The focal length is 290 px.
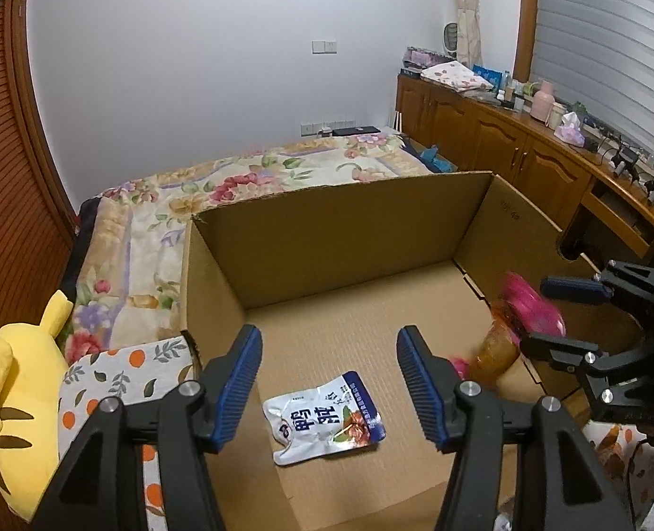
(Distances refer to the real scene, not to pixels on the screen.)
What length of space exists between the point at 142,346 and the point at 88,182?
1.97 metres

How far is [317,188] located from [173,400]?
190mm

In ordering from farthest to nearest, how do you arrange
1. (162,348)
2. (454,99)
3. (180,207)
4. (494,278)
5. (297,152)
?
1. (454,99)
2. (297,152)
3. (180,207)
4. (494,278)
5. (162,348)

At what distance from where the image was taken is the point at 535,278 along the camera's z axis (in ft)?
0.77

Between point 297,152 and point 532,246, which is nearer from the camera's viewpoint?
point 532,246

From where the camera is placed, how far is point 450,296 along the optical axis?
306 mm

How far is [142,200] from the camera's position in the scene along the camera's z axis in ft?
2.92

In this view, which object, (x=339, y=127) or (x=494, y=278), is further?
(x=339, y=127)

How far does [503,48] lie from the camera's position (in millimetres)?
1201

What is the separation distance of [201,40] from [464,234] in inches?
69.33

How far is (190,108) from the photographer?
4.785 ft

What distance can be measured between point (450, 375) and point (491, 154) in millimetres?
1608

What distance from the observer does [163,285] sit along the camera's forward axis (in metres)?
0.65

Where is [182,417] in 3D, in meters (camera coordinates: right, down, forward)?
(-0.038, 0.040, 0.063)

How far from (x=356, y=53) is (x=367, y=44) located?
10.8 cm

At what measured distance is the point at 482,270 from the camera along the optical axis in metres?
0.30

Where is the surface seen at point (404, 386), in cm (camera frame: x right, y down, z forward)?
(6.8, 10.6, 23.4)

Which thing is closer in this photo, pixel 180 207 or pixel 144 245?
pixel 144 245

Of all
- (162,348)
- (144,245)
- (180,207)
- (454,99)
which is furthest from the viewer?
(454,99)

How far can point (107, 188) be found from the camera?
153.5 centimetres

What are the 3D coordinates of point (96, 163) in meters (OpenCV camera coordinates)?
(-1.524, -0.652, 1.386)

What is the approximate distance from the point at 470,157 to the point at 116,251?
5.693 feet

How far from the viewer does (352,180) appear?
1.03 meters
